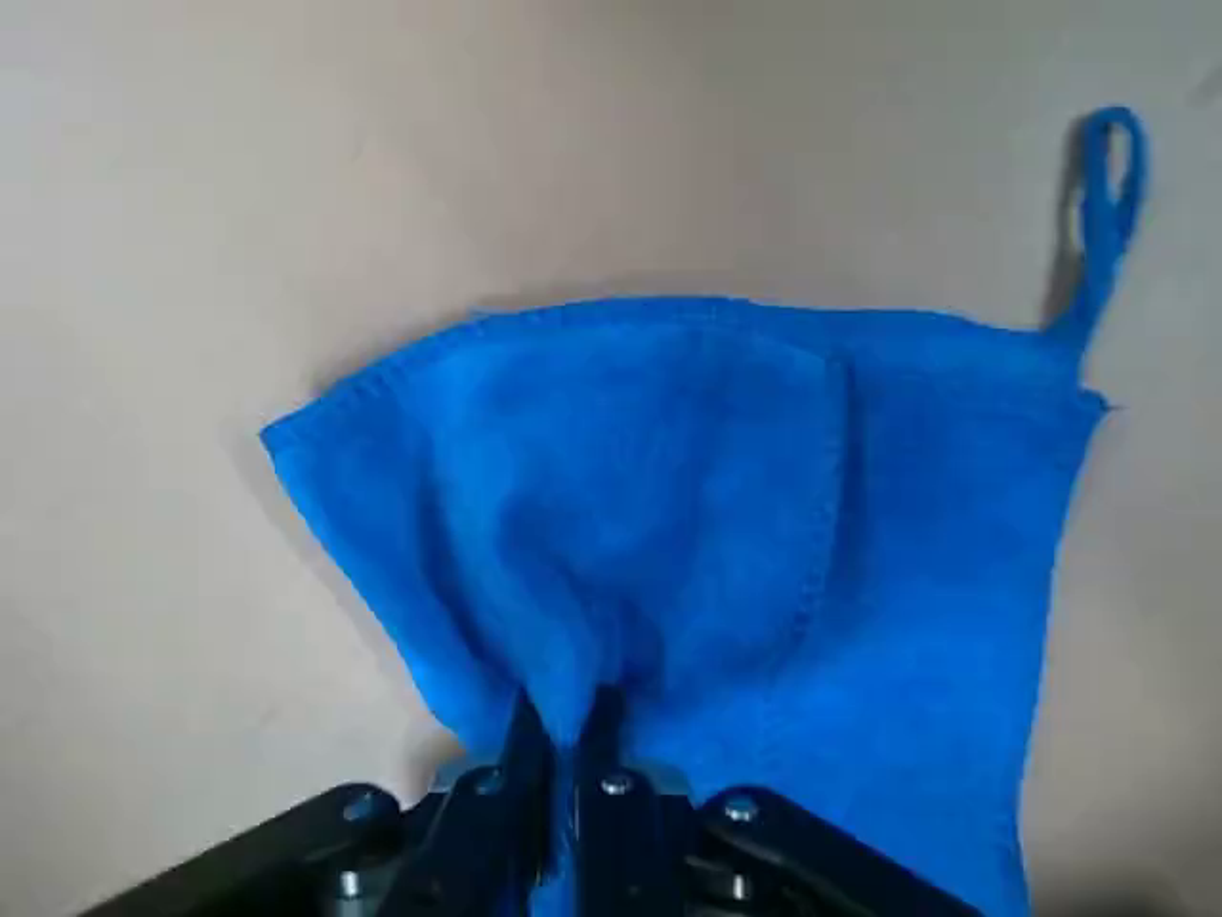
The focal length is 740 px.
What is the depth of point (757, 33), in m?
0.147
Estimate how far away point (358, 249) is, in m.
0.153
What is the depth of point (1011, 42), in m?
0.147
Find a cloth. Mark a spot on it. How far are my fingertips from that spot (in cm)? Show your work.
Where the fingertips would meet: pixel (573, 721), depth: about 15.6 cm
Cloth: pixel (686, 497), depth: about 15.6 cm
Forward = object depth - fingertip depth = 15.6 - 15.6 = 0.0 cm
Right of the fingertips: about 2.4 cm
Down from the fingertips: about -4.7 cm
Straight-line distance = sqrt(forward^2 + right^2 + down^2) = sqrt(0.0^2 + 2.4^2 + (-4.7)^2) = 5.3 cm
